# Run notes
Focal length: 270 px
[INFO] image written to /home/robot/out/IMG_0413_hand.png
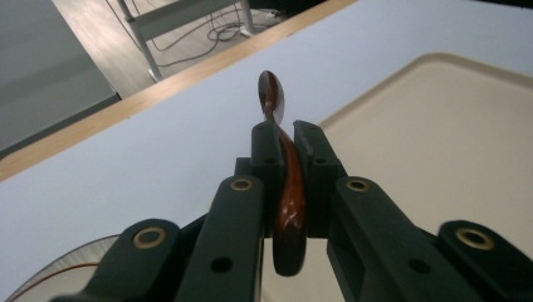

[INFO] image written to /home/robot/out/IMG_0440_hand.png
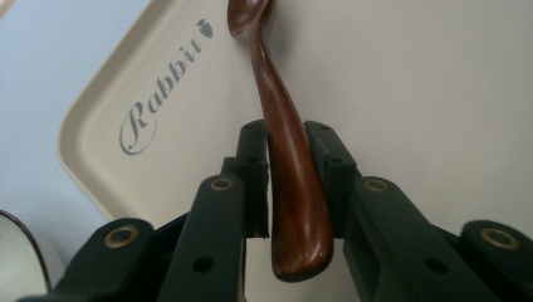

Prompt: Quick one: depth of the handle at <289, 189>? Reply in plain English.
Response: Depth: 8.6 cm.

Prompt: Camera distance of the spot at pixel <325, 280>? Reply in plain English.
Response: 11.3 cm, roughly.

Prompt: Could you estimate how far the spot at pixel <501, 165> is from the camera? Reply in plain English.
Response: About 10.5 cm.

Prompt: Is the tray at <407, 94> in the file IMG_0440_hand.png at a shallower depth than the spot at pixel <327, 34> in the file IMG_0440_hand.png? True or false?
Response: True

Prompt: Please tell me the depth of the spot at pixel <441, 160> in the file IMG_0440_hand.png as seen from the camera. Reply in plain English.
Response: About 11.2 cm.

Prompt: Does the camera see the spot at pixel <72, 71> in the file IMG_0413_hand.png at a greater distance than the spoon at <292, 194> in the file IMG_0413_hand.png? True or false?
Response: True

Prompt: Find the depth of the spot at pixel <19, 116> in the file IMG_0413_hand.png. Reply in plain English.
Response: Around 139.2 cm.

